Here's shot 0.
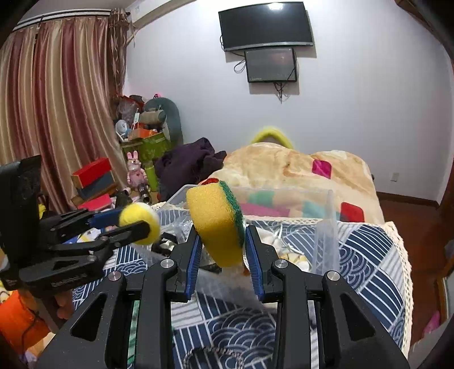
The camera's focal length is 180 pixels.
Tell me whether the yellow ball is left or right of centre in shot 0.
left
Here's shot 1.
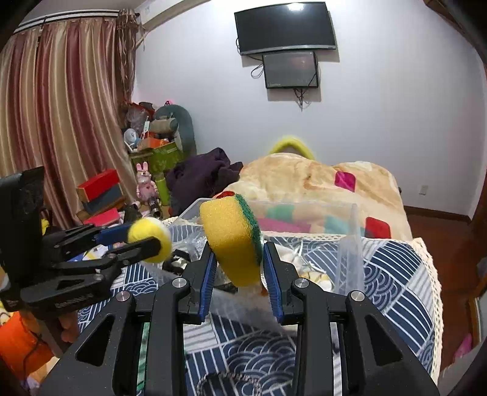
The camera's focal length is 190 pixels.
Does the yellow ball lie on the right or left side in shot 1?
left
